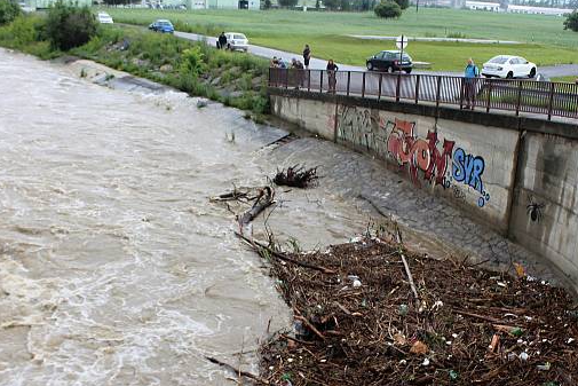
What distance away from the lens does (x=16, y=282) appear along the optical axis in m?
16.8

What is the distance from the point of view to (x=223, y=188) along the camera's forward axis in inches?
1059

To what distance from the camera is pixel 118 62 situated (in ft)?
187

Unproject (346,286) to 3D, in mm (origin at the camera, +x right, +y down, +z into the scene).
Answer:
(1325, 2172, 16778)

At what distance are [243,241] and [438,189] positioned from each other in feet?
23.4

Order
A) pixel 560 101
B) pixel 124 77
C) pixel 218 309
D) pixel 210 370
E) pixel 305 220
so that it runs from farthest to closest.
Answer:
1. pixel 124 77
2. pixel 305 220
3. pixel 560 101
4. pixel 218 309
5. pixel 210 370

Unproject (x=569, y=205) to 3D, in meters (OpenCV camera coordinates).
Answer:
(6.78, 0.30, 17.51)

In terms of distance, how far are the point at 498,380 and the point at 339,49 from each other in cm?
5704

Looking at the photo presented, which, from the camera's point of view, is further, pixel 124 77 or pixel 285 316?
pixel 124 77

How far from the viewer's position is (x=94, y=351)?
1388 centimetres

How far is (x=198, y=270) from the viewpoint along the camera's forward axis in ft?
59.8

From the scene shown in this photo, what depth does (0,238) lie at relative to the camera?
19419 mm

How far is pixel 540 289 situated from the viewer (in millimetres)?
16850

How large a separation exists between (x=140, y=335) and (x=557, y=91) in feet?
41.1

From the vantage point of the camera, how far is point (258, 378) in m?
12.8

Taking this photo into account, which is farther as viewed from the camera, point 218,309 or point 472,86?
point 472,86

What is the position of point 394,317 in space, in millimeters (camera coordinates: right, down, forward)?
(2149, 2544, 14731)

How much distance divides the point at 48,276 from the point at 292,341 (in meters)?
6.51

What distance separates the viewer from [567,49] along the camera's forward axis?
74284 millimetres

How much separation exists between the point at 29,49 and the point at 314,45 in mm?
26760

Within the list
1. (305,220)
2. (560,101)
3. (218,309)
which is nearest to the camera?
(218,309)

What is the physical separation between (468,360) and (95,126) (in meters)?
27.6
